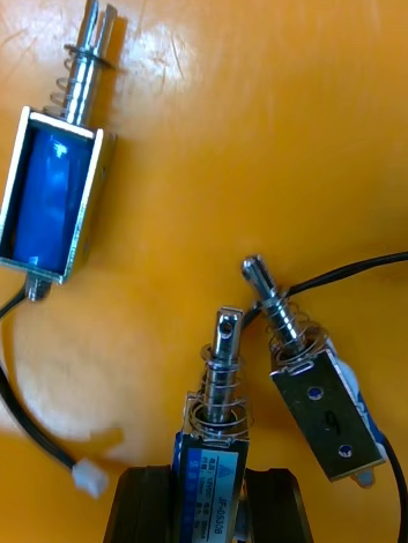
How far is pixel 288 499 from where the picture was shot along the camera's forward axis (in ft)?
0.29

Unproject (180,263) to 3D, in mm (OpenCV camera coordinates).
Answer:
(-5, -2, 103)

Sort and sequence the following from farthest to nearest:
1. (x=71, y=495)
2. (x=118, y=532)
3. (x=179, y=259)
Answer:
(x=71, y=495) → (x=179, y=259) → (x=118, y=532)

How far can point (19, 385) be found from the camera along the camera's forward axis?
117 mm

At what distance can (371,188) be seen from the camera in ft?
0.31

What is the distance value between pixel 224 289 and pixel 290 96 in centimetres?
4.3

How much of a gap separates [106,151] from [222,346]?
0.149ft

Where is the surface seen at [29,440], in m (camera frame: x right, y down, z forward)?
(-0.047, 0.046, 0.123)

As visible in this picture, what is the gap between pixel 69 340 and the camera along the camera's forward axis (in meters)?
0.11

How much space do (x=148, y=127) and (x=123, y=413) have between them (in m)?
0.07

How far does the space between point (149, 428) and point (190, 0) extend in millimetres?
98

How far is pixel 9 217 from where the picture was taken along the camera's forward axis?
0.285ft

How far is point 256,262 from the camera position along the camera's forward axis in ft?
0.31

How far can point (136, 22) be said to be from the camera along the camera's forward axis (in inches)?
3.48

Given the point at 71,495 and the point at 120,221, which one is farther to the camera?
the point at 71,495

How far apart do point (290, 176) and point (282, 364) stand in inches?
1.54

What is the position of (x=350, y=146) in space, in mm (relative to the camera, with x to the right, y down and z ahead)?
(30, -26, 92)

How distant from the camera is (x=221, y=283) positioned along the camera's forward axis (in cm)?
10.4

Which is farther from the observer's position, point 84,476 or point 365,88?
point 84,476

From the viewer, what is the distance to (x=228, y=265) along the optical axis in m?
0.10

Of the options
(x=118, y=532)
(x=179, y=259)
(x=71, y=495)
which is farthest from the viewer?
(x=71, y=495)

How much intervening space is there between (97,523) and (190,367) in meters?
0.06
